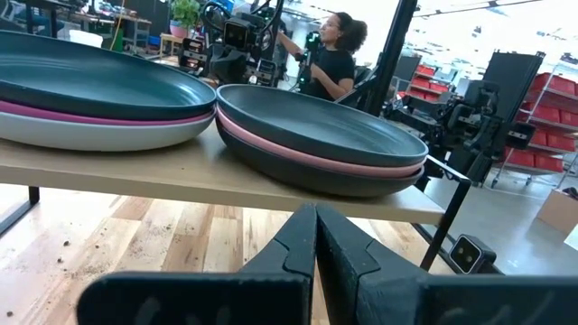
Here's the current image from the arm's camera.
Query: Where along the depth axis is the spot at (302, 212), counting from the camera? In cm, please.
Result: I'd estimate 9.3 centimeters.
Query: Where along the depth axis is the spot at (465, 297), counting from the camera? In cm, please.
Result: I'd estimate 3.6 centimeters.
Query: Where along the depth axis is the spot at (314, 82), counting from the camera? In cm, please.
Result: I'd estimate 179.8 centimeters.
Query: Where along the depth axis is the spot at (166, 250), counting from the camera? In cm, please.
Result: I'd estimate 34.7 centimeters.
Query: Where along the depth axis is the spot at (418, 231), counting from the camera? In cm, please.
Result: I'd estimate 53.6 centimeters.
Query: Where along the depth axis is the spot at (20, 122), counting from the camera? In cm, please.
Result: I'd estimate 16.6 centimeters.
